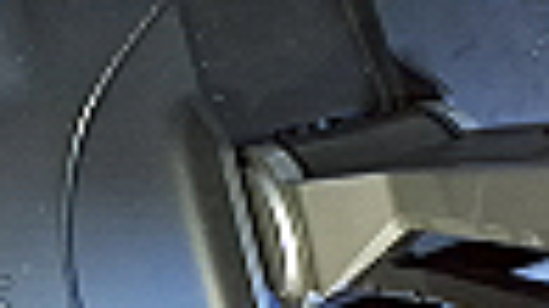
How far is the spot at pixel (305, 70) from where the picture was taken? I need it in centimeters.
approx. 49.4 centimeters

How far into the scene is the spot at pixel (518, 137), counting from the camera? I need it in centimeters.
approx. 29.7 centimeters

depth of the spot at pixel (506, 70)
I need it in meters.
approx. 0.543 meters

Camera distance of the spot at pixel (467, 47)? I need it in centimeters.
approx. 53.1 centimeters

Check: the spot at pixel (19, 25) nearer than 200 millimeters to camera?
no

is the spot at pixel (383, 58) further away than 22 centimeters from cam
yes

